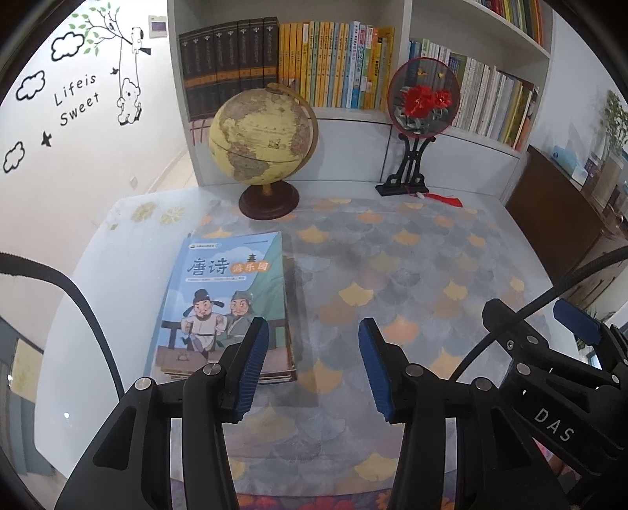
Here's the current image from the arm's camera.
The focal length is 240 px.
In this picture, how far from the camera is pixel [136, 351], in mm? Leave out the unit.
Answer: 302
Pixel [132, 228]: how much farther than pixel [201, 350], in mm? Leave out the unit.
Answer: 234
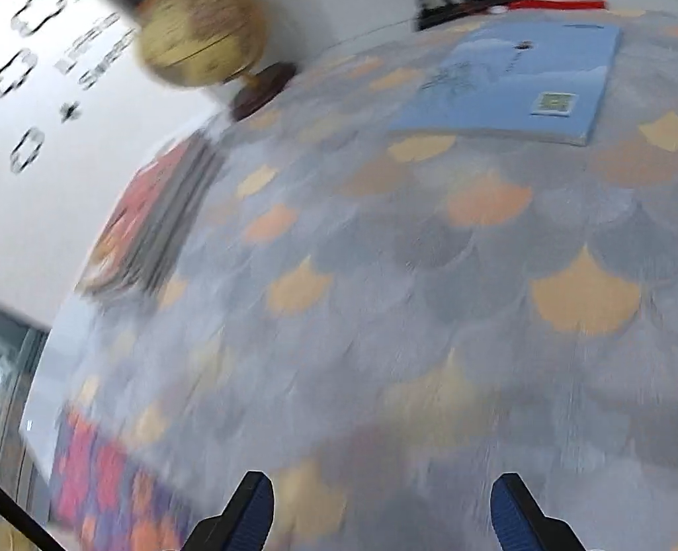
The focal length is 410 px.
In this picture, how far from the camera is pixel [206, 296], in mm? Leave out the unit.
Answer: 364
